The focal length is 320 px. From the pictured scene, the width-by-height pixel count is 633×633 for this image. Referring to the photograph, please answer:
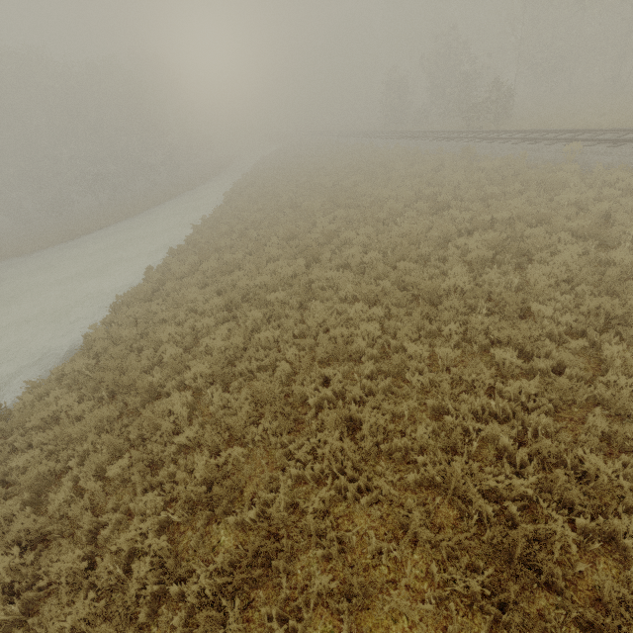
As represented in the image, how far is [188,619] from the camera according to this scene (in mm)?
4137

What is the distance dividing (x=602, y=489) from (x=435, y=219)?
33.7ft

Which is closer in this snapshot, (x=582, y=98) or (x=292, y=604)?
(x=292, y=604)

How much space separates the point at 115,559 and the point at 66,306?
15443 mm

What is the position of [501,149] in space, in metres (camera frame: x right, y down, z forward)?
(10.28, -9.24, 17.55)

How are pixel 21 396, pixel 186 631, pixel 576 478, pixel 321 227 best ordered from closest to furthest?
1. pixel 186 631
2. pixel 576 478
3. pixel 21 396
4. pixel 321 227

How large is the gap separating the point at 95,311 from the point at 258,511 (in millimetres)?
13386

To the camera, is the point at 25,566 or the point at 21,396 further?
the point at 21,396

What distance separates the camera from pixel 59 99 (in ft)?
111

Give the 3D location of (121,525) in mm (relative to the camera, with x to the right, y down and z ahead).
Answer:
(-3346, 3584, 5422)

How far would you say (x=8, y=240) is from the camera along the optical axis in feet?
112

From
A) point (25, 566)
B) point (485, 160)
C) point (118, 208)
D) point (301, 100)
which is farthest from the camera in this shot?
point (301, 100)

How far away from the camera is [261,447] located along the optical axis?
230 inches

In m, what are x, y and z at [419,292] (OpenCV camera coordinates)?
(2.74, -0.64, 8.38)

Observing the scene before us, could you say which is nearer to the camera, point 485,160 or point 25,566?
point 25,566

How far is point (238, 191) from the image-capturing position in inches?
1048

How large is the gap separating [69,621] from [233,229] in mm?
15760

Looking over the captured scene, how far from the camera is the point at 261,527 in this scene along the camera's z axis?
4863mm
